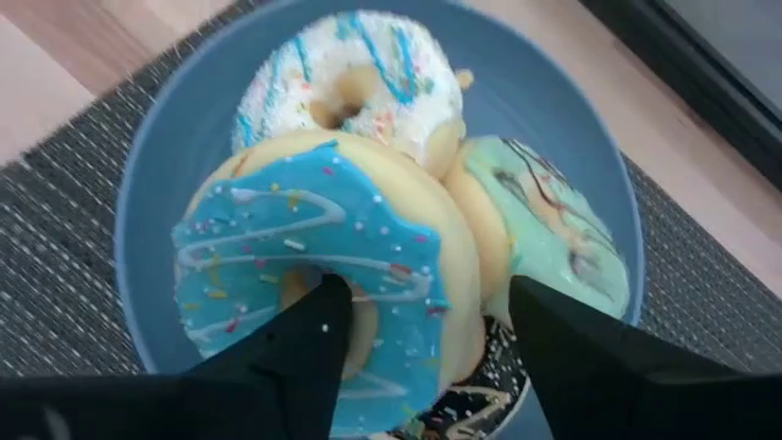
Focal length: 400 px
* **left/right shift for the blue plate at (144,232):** left 9.1cm
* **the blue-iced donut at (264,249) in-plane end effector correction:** left 4.2cm, up 1.6cm
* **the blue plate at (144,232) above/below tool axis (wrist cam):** up 0.8cm
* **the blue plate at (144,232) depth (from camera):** 12.8cm
